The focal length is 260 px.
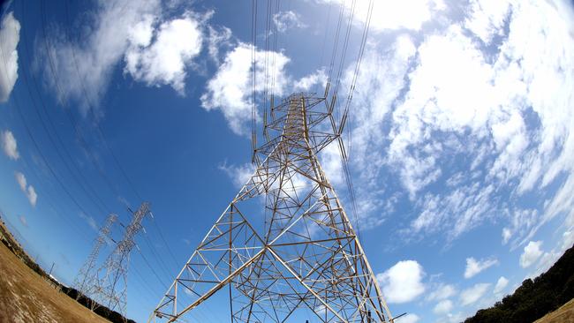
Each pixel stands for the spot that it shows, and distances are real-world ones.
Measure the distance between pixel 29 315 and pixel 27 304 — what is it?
106 cm

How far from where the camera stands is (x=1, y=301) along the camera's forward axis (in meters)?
7.68

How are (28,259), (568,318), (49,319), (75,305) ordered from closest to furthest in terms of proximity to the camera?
(49,319) → (568,318) → (75,305) → (28,259)

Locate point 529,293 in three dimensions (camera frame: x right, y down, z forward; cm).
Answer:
(3819, 2080, 4150)

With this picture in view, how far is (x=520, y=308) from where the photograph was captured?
125 feet

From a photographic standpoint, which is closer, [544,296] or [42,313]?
[42,313]

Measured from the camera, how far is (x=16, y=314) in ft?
25.1

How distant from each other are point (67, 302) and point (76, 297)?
86.9 ft

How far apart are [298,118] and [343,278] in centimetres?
1067

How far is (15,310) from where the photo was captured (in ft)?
25.8

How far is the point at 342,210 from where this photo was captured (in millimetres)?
12719

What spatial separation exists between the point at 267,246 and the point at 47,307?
879cm

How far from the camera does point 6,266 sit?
11.0m

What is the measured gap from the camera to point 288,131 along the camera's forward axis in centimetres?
1744

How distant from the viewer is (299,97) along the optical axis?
21.3 metres

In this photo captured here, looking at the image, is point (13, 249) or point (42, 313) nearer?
point (42, 313)

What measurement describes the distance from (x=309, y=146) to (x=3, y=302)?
1370cm

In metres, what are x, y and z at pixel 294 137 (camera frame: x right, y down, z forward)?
(0.48, -1.55, 16.84)

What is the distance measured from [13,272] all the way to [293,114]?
644 inches

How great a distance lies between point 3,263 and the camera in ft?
36.4

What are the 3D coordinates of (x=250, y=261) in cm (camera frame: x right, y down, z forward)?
(-168, 459, 1207)

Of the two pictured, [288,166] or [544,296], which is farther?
[544,296]

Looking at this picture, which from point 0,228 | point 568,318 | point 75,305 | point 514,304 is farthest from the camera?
point 514,304
